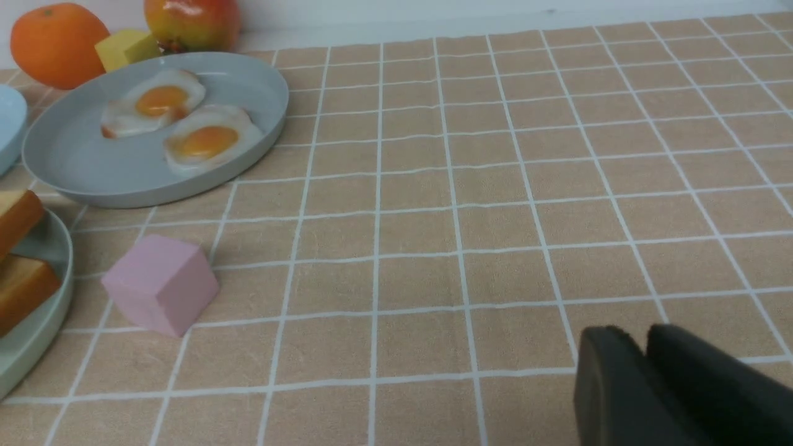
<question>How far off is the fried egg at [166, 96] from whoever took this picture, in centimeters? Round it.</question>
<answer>45 cm.</answer>
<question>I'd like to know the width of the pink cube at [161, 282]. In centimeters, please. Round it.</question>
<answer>5 cm.</answer>
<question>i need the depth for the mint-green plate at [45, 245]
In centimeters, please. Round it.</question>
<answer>33 cm.</answer>
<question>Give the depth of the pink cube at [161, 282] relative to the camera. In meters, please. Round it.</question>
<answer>0.27 m.</answer>
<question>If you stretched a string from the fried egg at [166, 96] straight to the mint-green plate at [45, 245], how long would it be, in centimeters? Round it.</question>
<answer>16 cm.</answer>
